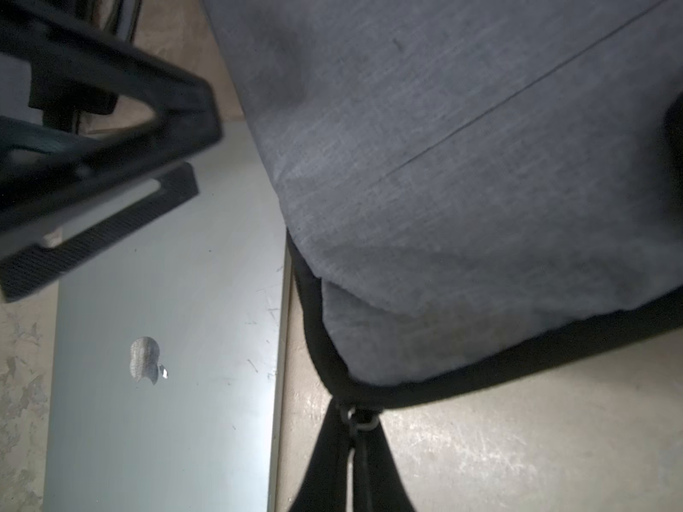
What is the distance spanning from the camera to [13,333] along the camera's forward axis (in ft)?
0.94

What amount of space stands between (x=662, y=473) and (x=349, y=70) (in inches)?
8.14

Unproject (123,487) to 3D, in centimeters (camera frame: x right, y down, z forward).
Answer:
(-16.2, 16.1, 22.0)

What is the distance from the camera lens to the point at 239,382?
184 mm

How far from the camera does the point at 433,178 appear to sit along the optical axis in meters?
0.11

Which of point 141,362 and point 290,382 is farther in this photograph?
point 141,362

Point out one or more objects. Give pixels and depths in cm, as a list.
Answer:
- table [522, 442]: 13.6 cm

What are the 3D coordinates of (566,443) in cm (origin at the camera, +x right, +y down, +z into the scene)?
(10.4, 8.1, 13.0)

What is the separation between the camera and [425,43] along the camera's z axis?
0.11 m

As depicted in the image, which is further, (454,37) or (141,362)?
(141,362)

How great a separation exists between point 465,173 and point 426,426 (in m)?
0.12

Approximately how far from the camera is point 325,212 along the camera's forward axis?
122 mm

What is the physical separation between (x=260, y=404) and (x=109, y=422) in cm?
14.6

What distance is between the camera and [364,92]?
0.12 m

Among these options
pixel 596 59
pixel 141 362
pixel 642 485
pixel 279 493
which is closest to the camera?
pixel 596 59

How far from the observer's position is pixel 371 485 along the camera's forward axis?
65 mm

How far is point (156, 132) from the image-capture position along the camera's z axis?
0.07m

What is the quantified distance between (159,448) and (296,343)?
0.419 ft
